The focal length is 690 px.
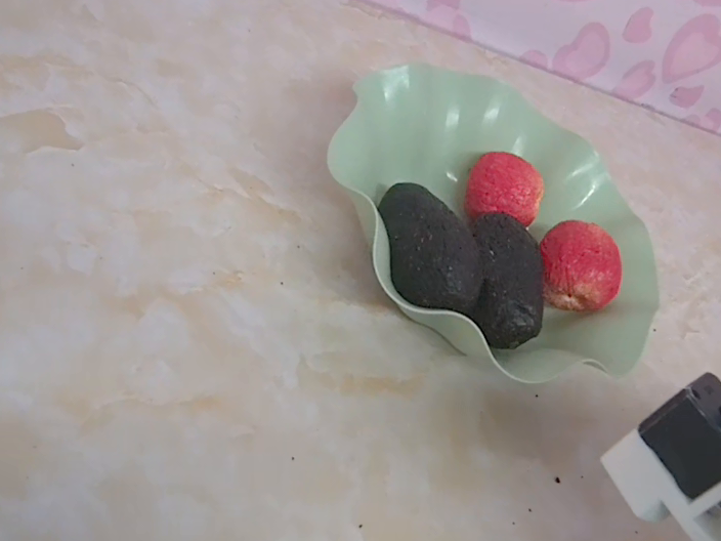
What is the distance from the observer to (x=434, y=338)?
0.41 m

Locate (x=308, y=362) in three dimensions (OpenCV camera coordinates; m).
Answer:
(-0.027, 0.048, 0.370)

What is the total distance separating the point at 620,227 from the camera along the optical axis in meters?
0.46

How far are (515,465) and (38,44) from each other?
0.36 m

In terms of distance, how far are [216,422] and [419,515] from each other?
11.0 cm

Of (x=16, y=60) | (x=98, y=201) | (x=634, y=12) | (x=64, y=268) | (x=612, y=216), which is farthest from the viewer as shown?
(x=634, y=12)

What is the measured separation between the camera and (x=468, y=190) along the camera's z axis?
46.8cm

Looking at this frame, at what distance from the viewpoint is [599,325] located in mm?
418

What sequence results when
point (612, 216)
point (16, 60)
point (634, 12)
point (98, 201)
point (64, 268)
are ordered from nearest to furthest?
1. point (64, 268)
2. point (98, 201)
3. point (16, 60)
4. point (612, 216)
5. point (634, 12)

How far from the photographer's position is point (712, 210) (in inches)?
25.63

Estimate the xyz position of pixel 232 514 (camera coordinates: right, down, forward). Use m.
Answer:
(-0.056, 0.103, 0.306)

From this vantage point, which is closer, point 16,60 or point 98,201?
point 98,201

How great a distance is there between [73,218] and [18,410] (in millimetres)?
104

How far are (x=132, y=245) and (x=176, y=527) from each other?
0.14 m

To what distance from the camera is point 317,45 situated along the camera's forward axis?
541mm

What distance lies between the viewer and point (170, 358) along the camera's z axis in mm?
341

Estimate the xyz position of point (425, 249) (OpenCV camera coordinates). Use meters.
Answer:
(0.037, -0.009, 0.386)

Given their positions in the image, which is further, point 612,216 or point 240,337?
point 612,216

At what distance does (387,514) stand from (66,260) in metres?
0.20

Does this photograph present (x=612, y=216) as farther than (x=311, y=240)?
Yes

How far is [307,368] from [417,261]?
82 mm

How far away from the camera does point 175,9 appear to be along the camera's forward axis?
19.60 inches

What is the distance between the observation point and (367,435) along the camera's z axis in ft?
1.17
